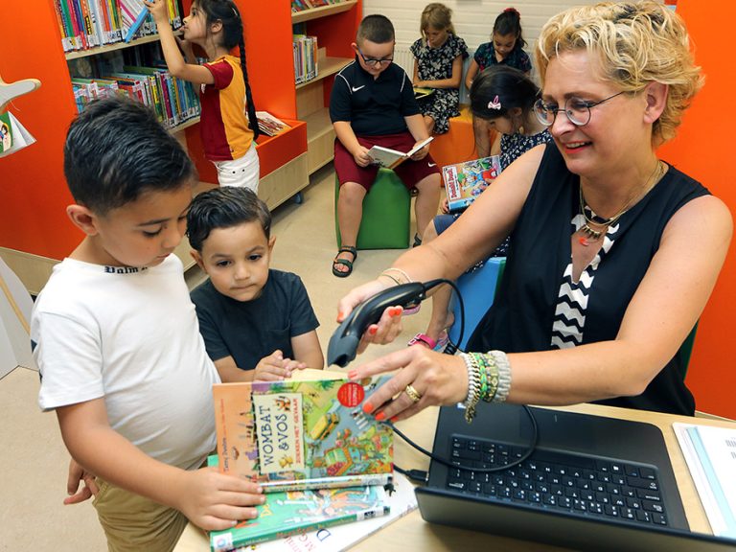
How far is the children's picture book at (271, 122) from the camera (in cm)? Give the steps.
Opposite edges: (258, 127), (290, 127)
Physical span: about 20.6 cm
Apparent span = 290 - 258 = 32 px
Focal length: about 580 px
Depth = focal length * physical span / apparent span = 580 * 20.6 / 32 = 373.4 cm
